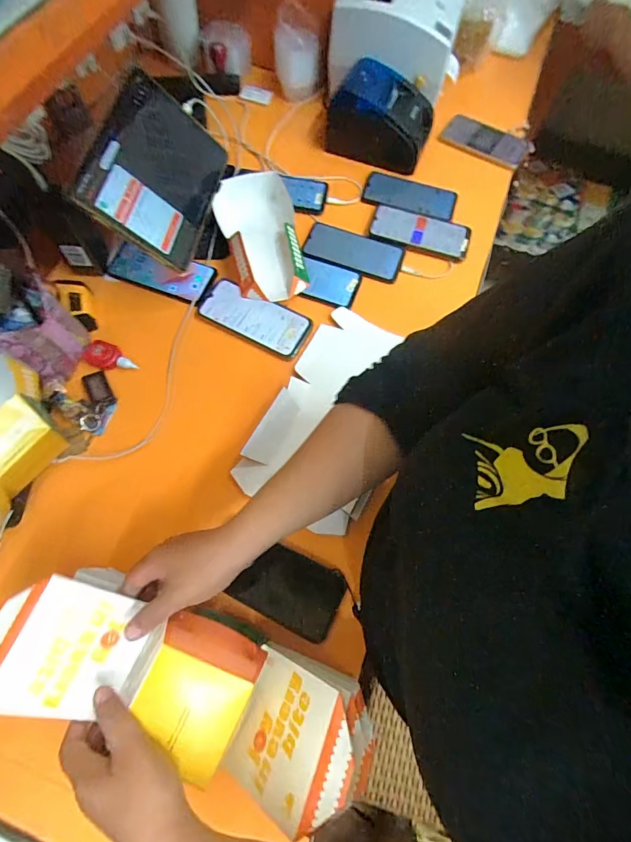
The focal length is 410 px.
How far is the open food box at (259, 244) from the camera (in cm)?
64.9
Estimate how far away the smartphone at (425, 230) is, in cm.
70.3
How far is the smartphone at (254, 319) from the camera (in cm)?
62.9
